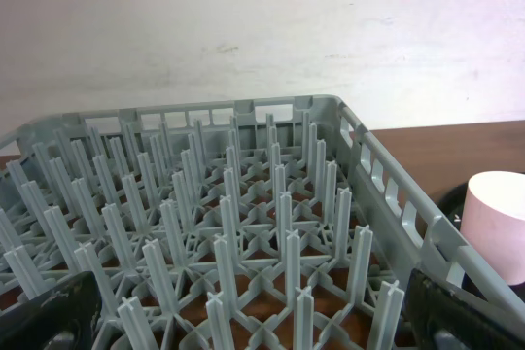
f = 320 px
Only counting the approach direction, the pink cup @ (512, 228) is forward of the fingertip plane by 5 in.
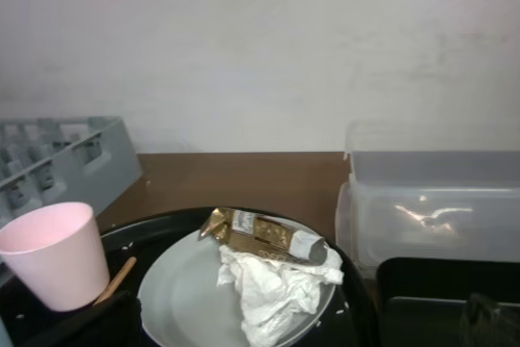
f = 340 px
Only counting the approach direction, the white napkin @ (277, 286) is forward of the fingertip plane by 6 in.
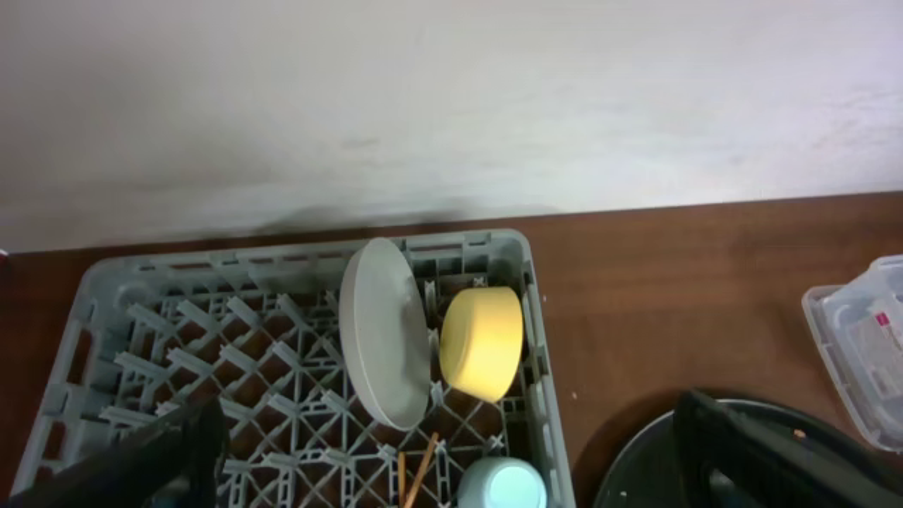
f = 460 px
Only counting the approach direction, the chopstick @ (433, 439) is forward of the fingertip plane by 11 in.
